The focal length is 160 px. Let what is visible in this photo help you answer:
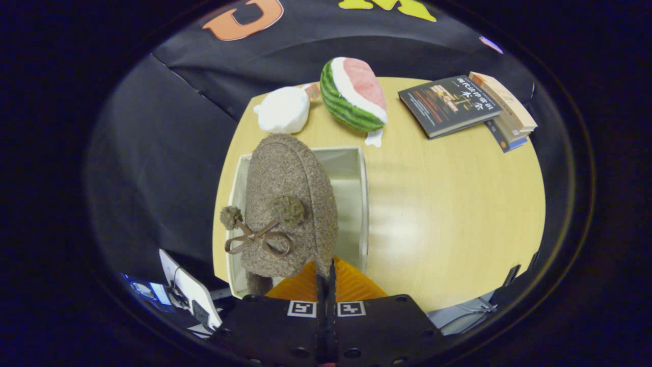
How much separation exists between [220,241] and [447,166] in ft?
2.242

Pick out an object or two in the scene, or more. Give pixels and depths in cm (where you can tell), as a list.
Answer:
- yellow table (448, 213): 27.7 cm
- open box (362, 204)

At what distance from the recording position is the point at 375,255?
0.974ft

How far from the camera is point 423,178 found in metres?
0.317

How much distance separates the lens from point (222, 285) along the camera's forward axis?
28.10 inches

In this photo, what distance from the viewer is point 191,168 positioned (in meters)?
0.623

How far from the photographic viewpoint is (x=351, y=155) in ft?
0.679

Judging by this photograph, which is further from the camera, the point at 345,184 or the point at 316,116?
the point at 316,116

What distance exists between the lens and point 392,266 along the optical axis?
28.0cm

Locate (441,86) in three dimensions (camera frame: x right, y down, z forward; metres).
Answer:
(0.305, -0.314, 0.280)

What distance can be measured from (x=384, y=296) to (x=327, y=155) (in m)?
0.193

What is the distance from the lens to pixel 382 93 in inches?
11.85

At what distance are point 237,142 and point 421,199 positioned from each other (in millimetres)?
598

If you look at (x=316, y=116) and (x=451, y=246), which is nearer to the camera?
(x=451, y=246)

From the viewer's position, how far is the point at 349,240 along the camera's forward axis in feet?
0.986

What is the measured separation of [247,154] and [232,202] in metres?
0.318

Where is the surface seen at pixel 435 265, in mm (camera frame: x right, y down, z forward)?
(220, 191, 250)

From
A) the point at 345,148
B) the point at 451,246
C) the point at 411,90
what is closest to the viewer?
the point at 345,148
